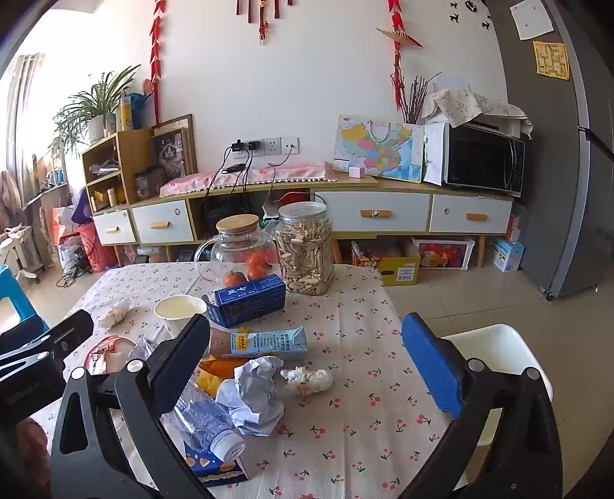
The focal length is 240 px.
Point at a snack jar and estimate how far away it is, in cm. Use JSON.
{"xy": [303, 233], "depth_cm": 38.8}
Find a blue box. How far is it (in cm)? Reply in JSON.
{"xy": [250, 300], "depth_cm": 34.7}
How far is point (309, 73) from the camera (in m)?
0.91
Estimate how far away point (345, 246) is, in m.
1.03
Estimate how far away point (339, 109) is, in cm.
98.1
